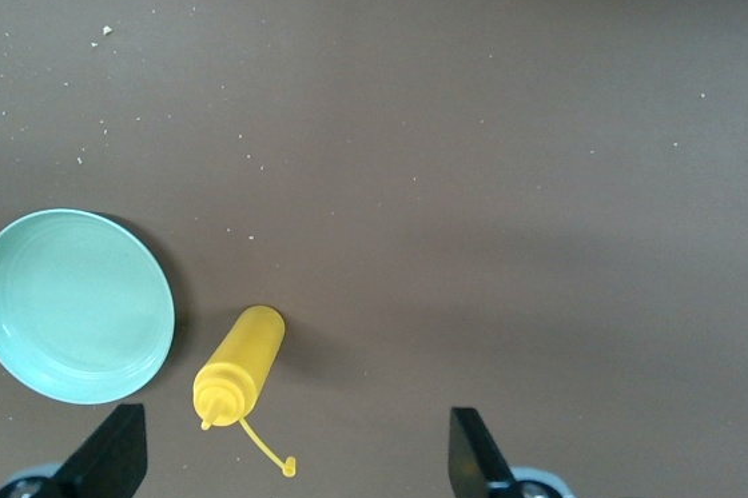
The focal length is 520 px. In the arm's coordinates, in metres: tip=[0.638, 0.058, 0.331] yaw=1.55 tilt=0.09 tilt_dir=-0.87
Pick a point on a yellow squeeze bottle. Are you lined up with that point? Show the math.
Yellow squeeze bottle: pixel (229, 382)
Where the gripper would land: (344, 233)
Gap right in the image ≈ -0.078 m
Gap up in the image ≈ -0.084 m
Image right, in the arm's axes = (cos(yaw), sin(yaw)) = (cos(1.55), sin(1.55)) = (0.021, 1.000)
Image up, in the arm's axes = (-sin(yaw), cos(yaw)) = (-1.000, 0.021)
Move = gap right × image right + gap up × image up = -0.078 × (0.021, 1.000) + (-0.084) × (-1.000, 0.021) = (0.082, -0.080) m
Goal = tip + move = (0.638, 0.058) + (0.082, -0.080) = (0.720, -0.022) m
Length of the move = √(0.082² + (-0.080)²) = 0.115 m
Lined up (within 0.02 m)? 0.115 ≥ 0.02, so no
